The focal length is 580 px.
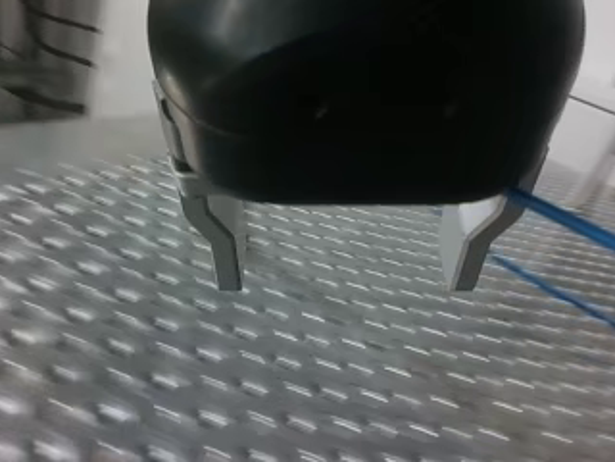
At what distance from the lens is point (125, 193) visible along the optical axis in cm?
27.5

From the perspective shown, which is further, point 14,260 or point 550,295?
point 550,295

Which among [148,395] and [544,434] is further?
[544,434]

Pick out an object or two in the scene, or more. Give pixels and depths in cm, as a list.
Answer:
- blurred upright post (608, 158): 46.8 cm

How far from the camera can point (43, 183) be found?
259mm

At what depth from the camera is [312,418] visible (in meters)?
0.18

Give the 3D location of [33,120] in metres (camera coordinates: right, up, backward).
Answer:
(-0.927, 0.373, -1.989)

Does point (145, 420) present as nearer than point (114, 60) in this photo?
Yes

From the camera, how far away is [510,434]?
0.680ft

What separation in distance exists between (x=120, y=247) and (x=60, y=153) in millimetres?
88

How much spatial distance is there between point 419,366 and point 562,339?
9.6 centimetres

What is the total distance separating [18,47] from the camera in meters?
1.88

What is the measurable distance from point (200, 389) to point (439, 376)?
3.77 inches

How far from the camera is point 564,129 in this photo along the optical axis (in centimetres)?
102.5

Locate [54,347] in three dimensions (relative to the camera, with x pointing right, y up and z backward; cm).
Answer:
(-7.6, -3.5, -17.5)

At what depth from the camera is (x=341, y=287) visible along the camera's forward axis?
259mm

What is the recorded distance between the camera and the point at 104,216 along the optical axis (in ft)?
0.83

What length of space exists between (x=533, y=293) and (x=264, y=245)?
15.3 cm
